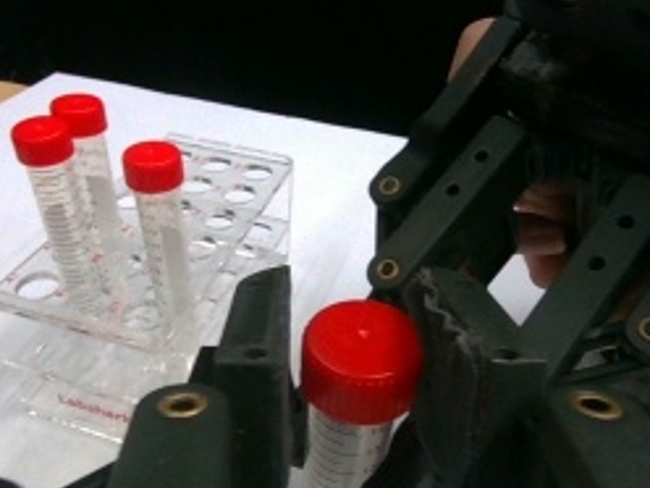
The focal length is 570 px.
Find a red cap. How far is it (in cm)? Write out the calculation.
Location: (360, 342)
Edge pixels: (361, 300), (361, 423)
Span in pixels = 423 - 300 = 123 px
Actual span ≈ 2.1 cm
Distance = focal length * actual span / span in pixels = 570 * 2.1 / 123 = 9.7 cm
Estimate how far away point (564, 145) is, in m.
0.128
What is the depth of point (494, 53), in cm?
13.2
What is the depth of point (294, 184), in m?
0.437
